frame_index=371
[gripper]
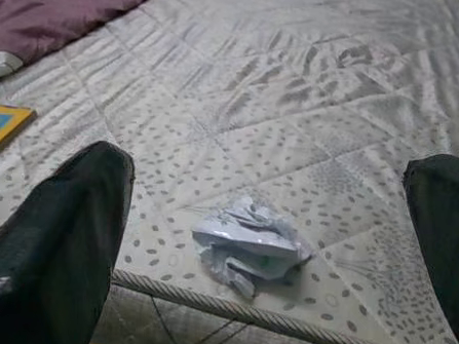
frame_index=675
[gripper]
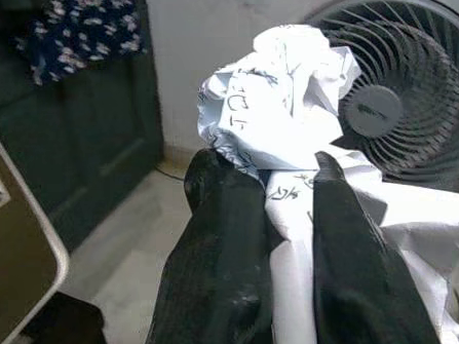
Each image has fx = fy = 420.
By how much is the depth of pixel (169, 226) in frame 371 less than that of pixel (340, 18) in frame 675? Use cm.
7.5
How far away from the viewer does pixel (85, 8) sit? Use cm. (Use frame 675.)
104.7
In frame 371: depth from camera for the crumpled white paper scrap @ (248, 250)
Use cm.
31.2
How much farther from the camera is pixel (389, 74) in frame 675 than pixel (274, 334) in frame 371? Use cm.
16.0
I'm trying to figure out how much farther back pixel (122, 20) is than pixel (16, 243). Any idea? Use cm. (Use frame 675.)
69.4
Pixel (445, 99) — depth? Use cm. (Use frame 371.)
58.1
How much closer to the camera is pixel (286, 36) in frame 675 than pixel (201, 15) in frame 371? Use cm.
73.0
